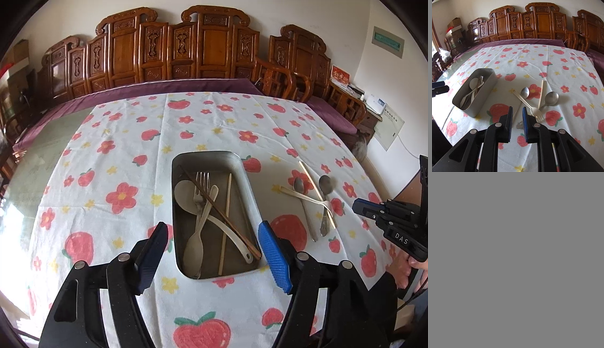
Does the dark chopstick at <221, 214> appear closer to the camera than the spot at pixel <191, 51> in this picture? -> yes
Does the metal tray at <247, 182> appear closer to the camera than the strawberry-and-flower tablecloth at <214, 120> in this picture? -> yes
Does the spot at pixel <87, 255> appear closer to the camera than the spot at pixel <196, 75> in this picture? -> yes
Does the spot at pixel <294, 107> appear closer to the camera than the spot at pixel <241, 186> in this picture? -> no
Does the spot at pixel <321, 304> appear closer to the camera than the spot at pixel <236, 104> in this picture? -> yes
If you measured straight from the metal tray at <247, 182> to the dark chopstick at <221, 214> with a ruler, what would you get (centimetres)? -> 6.6 centimetres
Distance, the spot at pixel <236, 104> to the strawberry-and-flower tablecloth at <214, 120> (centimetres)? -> 15.9 centimetres
